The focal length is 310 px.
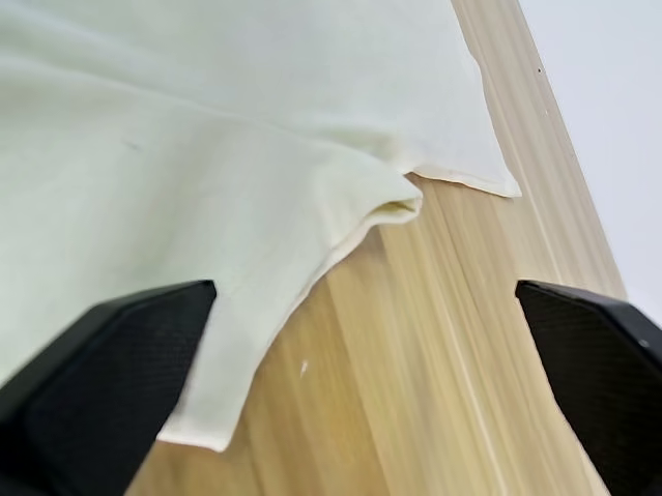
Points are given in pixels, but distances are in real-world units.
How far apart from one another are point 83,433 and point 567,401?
10.5 centimetres

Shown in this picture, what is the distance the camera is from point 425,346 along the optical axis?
0.17 metres

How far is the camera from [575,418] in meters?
0.07

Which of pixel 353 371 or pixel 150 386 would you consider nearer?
pixel 150 386

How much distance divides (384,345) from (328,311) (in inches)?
1.47

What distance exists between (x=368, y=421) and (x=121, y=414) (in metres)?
0.10

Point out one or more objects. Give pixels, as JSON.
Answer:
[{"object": "sleeve", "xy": [351, 196]}]

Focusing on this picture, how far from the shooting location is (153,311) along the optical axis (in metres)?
0.07

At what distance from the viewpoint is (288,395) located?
0.390ft

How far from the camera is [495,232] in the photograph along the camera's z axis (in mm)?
264

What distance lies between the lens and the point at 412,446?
146mm

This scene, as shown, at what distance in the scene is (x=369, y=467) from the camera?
12.9 centimetres

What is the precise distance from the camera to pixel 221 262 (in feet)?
0.39

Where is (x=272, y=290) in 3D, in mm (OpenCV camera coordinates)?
(-23, 17, 123)

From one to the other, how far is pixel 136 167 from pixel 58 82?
0.125 ft

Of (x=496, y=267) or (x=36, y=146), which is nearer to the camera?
(x=36, y=146)

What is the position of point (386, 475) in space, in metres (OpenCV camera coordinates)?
(0.024, 0.100, 0.132)

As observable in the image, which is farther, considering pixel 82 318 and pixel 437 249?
pixel 437 249
